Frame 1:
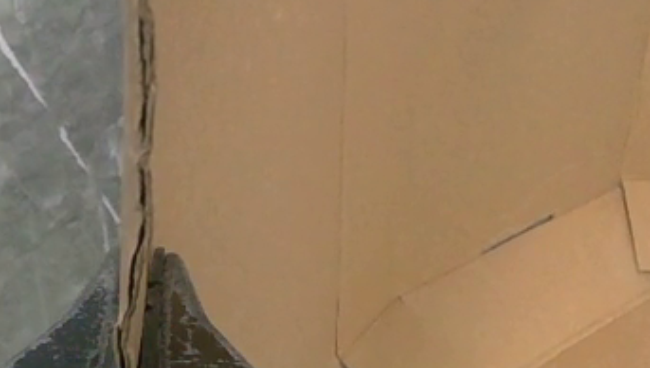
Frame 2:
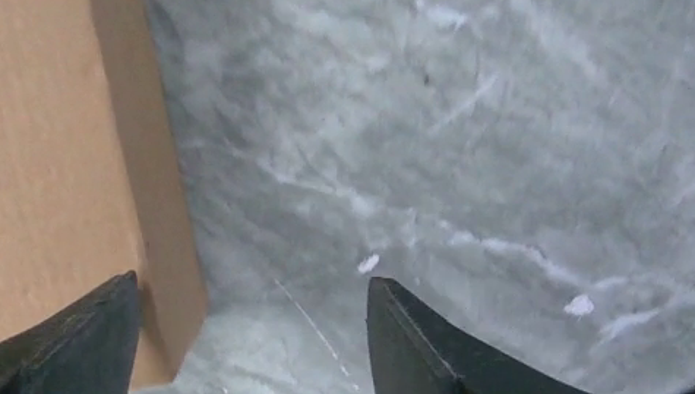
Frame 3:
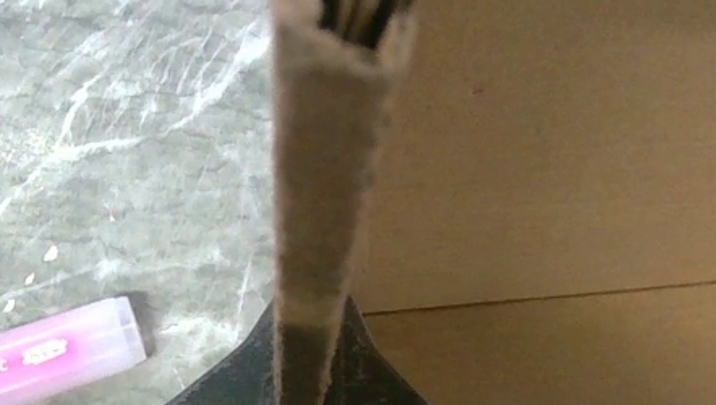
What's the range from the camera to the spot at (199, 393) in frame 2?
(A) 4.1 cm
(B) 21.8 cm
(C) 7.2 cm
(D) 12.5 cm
(B)
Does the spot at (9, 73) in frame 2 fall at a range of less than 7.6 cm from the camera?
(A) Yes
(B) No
(B)
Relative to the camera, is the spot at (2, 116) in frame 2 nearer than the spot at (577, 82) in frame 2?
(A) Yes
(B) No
(A)
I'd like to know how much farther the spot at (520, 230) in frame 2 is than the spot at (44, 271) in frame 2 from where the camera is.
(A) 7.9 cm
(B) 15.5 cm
(A)
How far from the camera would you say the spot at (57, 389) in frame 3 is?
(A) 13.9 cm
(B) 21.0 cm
(B)
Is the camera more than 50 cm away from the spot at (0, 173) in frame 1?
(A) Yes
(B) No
(B)
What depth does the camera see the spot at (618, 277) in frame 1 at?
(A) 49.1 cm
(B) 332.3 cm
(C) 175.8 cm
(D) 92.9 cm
(A)
